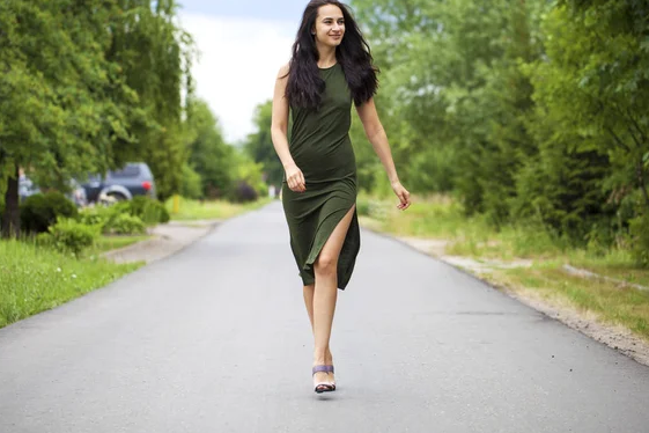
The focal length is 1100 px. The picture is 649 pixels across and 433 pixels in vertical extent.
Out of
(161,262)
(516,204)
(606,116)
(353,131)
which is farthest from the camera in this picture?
(353,131)

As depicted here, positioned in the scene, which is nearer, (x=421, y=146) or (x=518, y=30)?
(x=518, y=30)

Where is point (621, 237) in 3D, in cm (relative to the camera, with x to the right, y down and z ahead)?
(510, 37, 1895)

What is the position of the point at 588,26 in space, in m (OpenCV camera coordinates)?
(3.35, -2.42, 14.04)

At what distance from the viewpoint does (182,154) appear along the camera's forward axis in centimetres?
4433

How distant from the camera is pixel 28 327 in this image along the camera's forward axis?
9.53m

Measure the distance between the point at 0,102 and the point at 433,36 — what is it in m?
24.9

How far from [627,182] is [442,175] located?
29.0m

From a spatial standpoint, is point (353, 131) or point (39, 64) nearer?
point (39, 64)

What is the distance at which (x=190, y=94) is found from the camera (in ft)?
79.7

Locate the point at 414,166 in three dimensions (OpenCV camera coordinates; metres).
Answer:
(3.97, -2.21, 48.54)

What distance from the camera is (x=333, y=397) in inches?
250

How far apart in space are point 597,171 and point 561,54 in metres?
4.79

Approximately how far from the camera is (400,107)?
120 ft

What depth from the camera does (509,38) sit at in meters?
31.0

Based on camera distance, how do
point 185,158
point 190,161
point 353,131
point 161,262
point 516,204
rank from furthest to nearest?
1. point 190,161
2. point 353,131
3. point 185,158
4. point 516,204
5. point 161,262

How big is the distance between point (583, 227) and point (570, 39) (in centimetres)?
598

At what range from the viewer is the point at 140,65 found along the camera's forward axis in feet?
75.8

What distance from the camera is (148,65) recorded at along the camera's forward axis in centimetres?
2310

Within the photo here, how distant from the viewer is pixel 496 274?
1554 centimetres

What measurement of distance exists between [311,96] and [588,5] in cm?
728

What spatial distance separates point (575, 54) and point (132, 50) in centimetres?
1059

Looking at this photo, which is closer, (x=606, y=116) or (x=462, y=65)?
(x=606, y=116)
